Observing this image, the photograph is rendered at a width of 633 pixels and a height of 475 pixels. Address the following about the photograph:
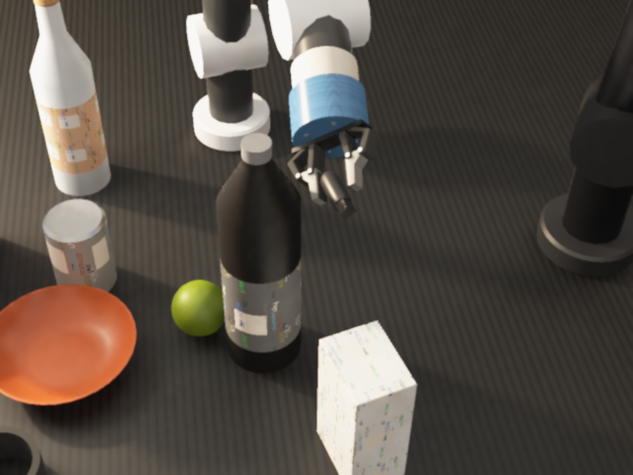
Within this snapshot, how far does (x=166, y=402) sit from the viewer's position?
1.119 metres

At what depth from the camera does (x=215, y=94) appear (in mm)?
1392

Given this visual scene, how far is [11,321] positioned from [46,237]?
10.9 cm

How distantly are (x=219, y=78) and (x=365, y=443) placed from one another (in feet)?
1.982

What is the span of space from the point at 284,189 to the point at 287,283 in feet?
0.388

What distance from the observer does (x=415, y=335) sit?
1.192 metres

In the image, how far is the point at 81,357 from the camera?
1.157m

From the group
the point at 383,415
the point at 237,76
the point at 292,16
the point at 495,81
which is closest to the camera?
the point at 383,415

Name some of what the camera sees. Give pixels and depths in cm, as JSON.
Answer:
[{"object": "plug", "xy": [337, 194], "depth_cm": 99.7}, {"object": "bottle", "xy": [260, 260], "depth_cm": 101.5}]

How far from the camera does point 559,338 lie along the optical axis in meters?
1.192

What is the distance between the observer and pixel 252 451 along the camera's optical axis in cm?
107.5

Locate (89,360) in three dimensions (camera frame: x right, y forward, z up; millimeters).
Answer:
(-266, 1155, -144)

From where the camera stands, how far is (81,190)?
1354 millimetres

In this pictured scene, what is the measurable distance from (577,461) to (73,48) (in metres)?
0.772

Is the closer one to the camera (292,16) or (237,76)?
(292,16)

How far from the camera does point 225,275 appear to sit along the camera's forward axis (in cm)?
106.2

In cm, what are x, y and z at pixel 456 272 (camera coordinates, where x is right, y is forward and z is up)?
(18.0, 126.7, -4.5)

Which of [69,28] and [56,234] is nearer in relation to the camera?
[56,234]
